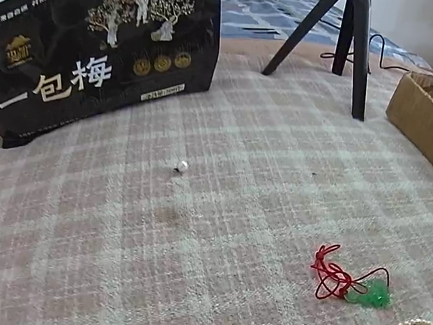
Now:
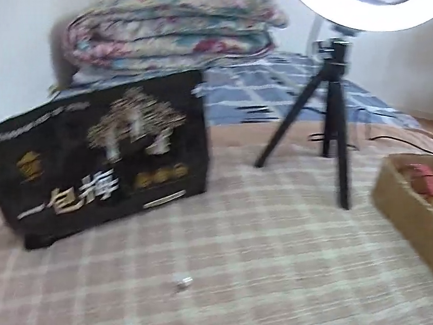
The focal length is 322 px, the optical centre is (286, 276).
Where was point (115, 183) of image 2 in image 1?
[108, 71]
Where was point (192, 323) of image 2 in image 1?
[186, 209]
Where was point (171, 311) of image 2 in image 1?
[162, 196]
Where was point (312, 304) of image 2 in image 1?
[329, 200]
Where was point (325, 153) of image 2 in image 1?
[337, 71]
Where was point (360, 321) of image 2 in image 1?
[381, 224]
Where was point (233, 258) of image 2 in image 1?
[239, 147]
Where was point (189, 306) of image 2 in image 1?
[185, 191]
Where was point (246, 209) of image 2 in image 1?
[254, 106]
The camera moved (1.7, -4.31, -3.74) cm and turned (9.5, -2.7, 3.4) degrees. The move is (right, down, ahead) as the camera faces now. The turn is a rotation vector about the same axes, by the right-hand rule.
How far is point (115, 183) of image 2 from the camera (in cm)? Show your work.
Match in image 1: (108, 71)
Lens distortion: too large to triangulate
Depth by eye ≈ 28.3 cm
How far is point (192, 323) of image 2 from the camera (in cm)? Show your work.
Match in image 1: (186, 209)
Lens distortion: too large to triangulate
Depth by eye ≈ 24.1 cm
